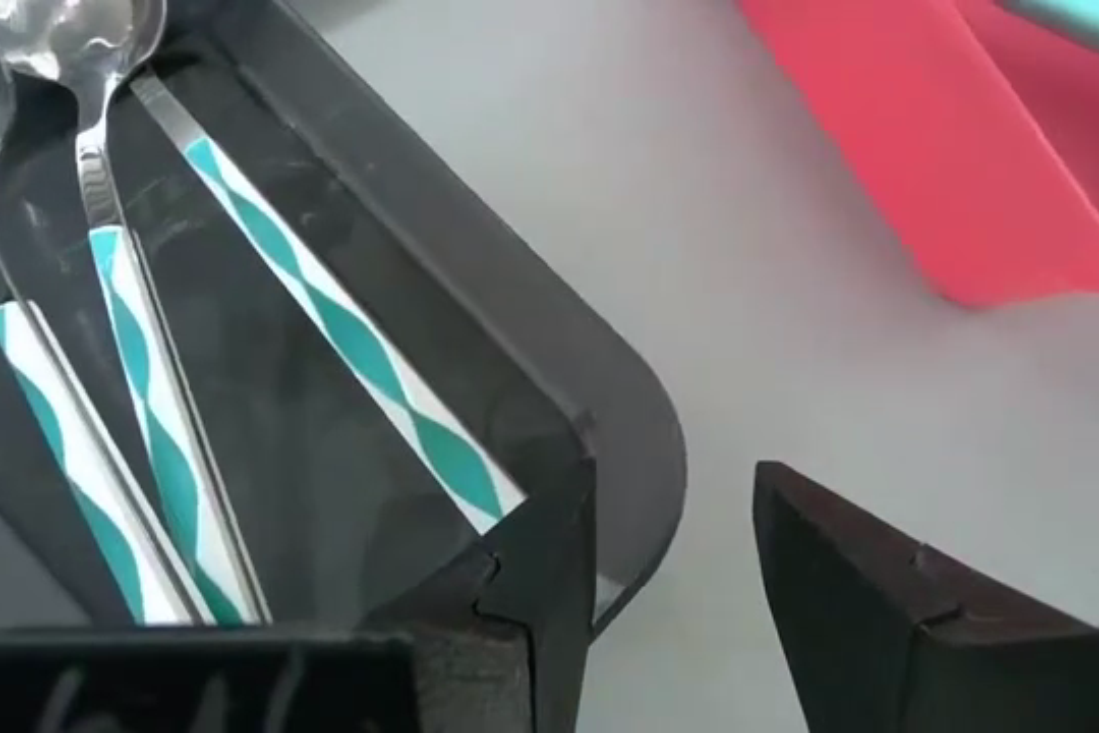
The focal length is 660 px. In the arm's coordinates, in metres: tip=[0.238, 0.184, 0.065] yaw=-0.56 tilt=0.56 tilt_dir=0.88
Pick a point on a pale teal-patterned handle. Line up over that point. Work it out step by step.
Pale teal-patterned handle: at (202, 528)
Spot straight below the gripper: (637, 495)
Offset right in the picture ≈ -0.095 m
Offset up in the picture ≈ -0.007 m
Picture right, in the arm's axes = (cos(yaw), sin(yaw)) = (cos(-0.56), sin(-0.56)) = (0.847, -0.531)
Picture up, in the arm's axes = (-sin(yaw), cos(yaw)) = (0.531, 0.847)
Move = offset right × picture right + offset up × picture up = -0.095 × (0.847, -0.531) + (-0.007) × (0.531, 0.847) = (-0.084, 0.045) m
Target = tip + move = (0.238, 0.184) + (-0.084, 0.045) = (0.154, 0.229) m
Distance to move = √((-0.084)² + 0.045²) = 0.095 m
Lined up before the move (within 0.02 m)? 0.095 ≥ 0.02, so no
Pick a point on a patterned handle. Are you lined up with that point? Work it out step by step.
Patterned handle: at (112, 505)
Spot straight below the gripper: (637, 495)
Offset right in the picture ≈ -0.107 m
Offset up in the picture ≈ -0.004 m
Picture right, in the arm's axes = (cos(yaw), sin(yaw)) = (cos(-0.56), sin(-0.56)) = (0.847, -0.531)
Picture up, in the arm's axes = (-sin(yaw), cos(yaw)) = (0.531, 0.847)
Move = offset right × picture right + offset up × picture up = -0.107 × (0.847, -0.531) + (-0.004) × (0.531, 0.847) = (-0.093, 0.053) m
Target = tip + move = (0.238, 0.184) + (-0.093, 0.053) = (0.145, 0.237) m
Distance to move = √((-0.093)² + 0.053²) = 0.107 m
Lined up (within 0.02 m)? 0.107 ≥ 0.02, so no
